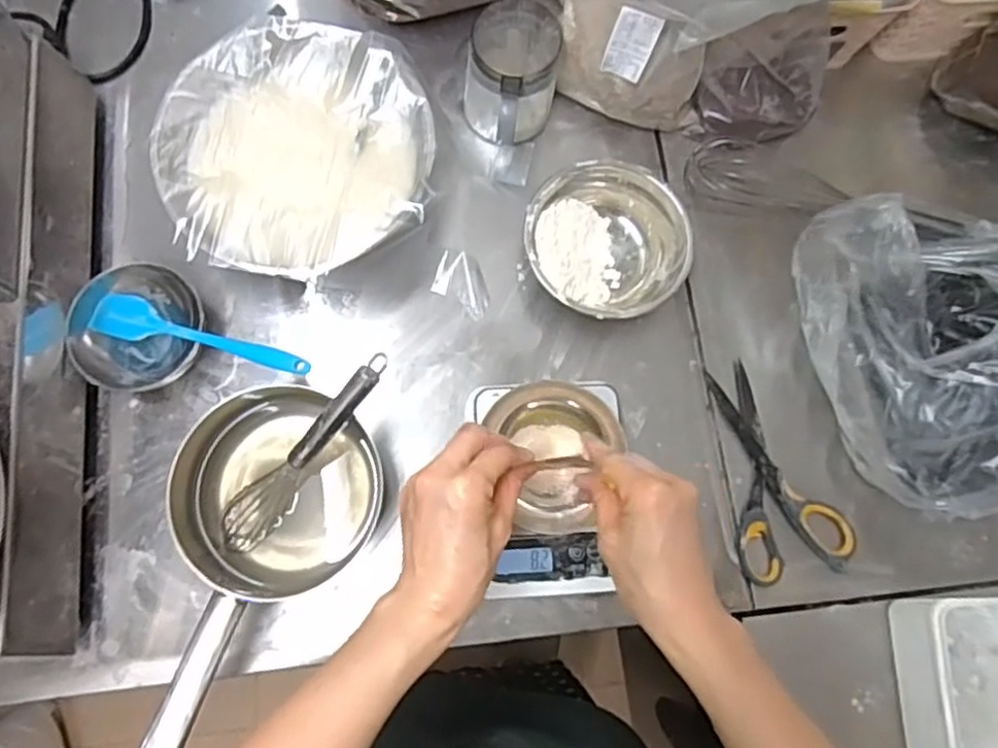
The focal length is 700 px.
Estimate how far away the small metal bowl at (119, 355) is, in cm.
61.7
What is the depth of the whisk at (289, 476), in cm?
55.2
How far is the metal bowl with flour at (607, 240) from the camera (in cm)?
64.6
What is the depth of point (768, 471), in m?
0.614
